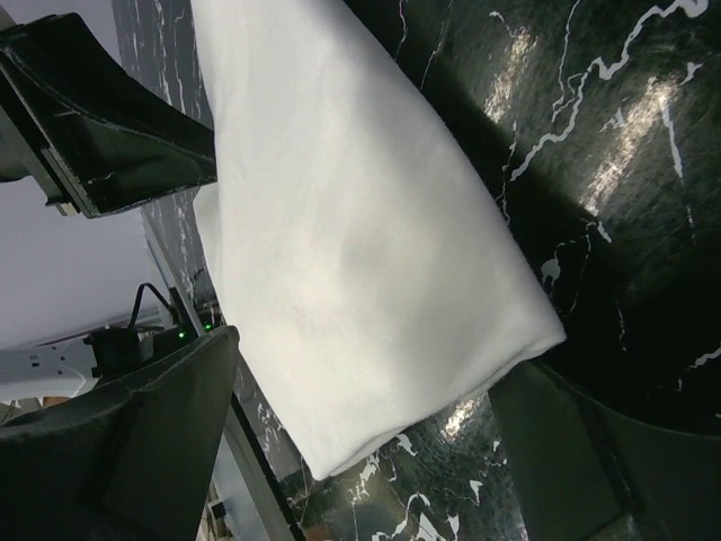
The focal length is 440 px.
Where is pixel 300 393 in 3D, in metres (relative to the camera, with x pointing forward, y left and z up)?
(0.225, 0.033, -0.060)

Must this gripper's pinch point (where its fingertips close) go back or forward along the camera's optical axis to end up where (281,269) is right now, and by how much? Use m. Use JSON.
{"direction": "forward", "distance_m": 0.063}

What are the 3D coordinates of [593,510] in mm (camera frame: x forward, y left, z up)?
(78, -41, -42)

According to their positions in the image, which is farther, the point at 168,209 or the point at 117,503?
the point at 168,209

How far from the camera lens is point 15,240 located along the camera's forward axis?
0.741m

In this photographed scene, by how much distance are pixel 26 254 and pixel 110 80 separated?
660mm

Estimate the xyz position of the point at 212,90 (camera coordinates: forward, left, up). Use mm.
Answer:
(244, 85, 103)

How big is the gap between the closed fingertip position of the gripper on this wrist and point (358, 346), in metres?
0.018

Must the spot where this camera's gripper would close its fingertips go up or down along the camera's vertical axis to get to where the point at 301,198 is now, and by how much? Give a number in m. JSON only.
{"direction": "up", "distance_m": 0.051}

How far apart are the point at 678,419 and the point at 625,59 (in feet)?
0.246

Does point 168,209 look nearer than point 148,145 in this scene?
No

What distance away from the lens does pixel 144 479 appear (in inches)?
3.35

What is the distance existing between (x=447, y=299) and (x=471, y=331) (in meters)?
0.012

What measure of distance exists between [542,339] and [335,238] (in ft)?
0.278

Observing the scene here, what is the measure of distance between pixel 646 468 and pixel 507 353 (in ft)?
0.162

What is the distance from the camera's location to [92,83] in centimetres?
27.3

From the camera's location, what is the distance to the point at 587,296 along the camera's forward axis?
0.386 feet

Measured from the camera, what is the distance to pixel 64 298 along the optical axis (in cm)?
86.3

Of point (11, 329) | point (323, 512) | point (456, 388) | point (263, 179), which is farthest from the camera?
point (11, 329)

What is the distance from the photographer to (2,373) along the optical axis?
1.613ft

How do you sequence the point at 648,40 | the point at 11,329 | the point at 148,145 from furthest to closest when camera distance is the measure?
the point at 11,329 > the point at 148,145 > the point at 648,40

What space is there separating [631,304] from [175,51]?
1.336ft

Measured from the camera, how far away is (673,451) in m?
0.058

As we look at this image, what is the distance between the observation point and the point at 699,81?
0.282 ft

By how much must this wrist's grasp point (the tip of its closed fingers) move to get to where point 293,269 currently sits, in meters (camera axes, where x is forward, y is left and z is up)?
(0.053, 0.031, 0.022)

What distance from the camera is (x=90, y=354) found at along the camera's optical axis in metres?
0.569
